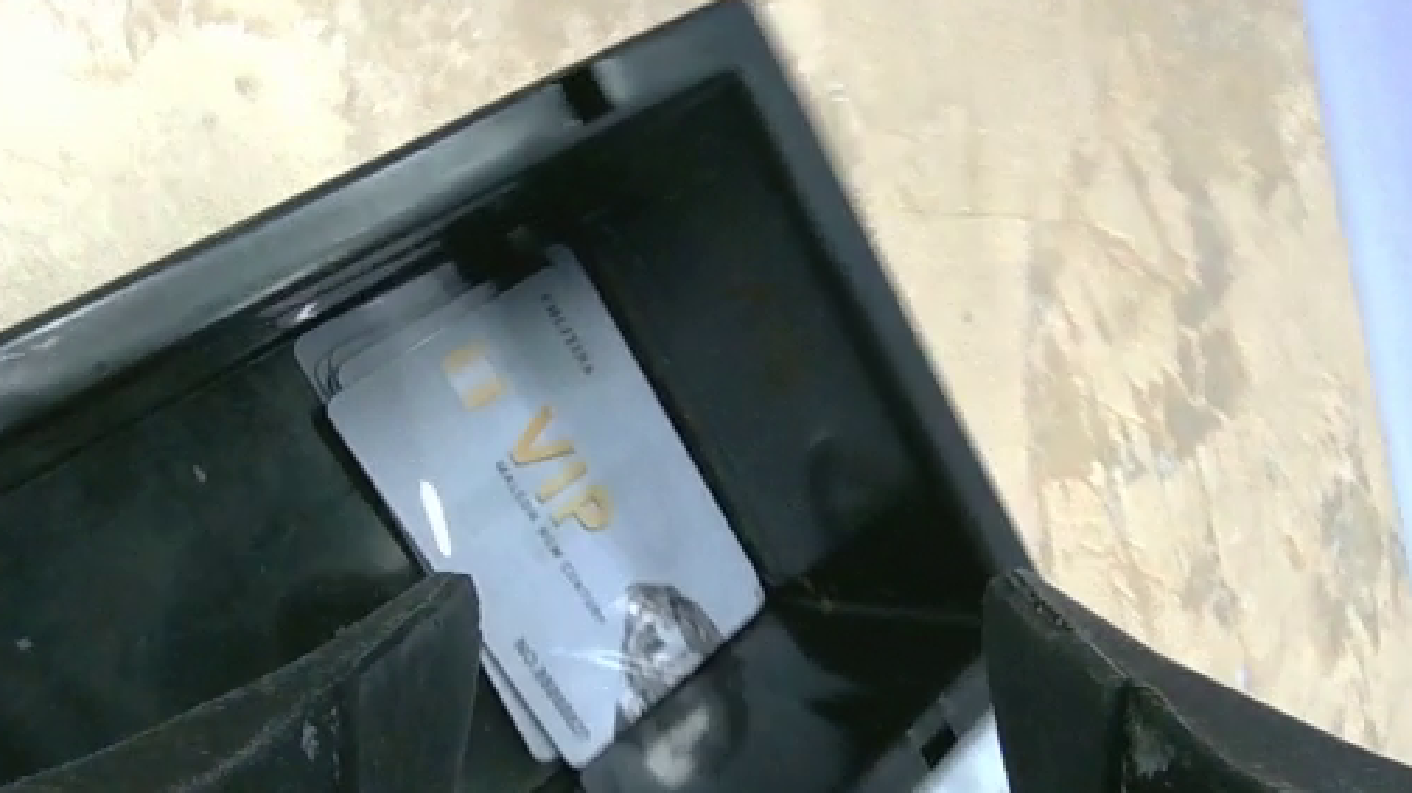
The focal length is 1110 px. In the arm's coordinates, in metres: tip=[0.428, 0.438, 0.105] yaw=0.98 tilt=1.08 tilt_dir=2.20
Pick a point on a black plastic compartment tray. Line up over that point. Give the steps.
Black plastic compartment tray: pixel (107, 516)
Spot straight below the gripper: (520, 587)
Error right in the image ≈ -0.071 m
Error up in the image ≈ 0.013 m
Image right, in the arm's axes = (cos(yaw), sin(yaw)) = (cos(0.98), sin(0.98)) = (0.557, 0.830)
Image up, in the arm's axes = (-sin(yaw), cos(yaw)) = (-0.830, 0.557)
Move = error right × image right + error up × image up = -0.071 × (0.557, 0.830) + 0.013 × (-0.830, 0.557) = (-0.050, -0.052) m
Goal = tip + move = (0.428, 0.438) + (-0.050, -0.052) = (0.378, 0.386) m
Distance to move = √((-0.050)² + (-0.052)²) = 0.072 m
Lined up already (within 0.02 m)? 0.072 ≥ 0.02, so no
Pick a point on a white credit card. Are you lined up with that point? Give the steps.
White credit card: pixel (516, 441)
Spot straight below the gripper: (520, 587)
Error right in the image ≈ -0.002 m
Error up in the image ≈ 0.028 m
Image right, in the arm's axes = (cos(yaw), sin(yaw)) = (cos(0.98), sin(0.98)) = (0.557, 0.830)
Image up, in the arm's axes = (-sin(yaw), cos(yaw)) = (-0.830, 0.557)
Move = error right × image right + error up × image up = -0.002 × (0.557, 0.830) + 0.028 × (-0.830, 0.557) = (-0.024, 0.014) m
Goal = tip + move = (0.428, 0.438) + (-0.024, 0.014) = (0.404, 0.452) m
Distance to move = √((-0.024)² + 0.014²) = 0.028 m
Lined up (within 0.02 m)? 0.028 ≥ 0.02, so no
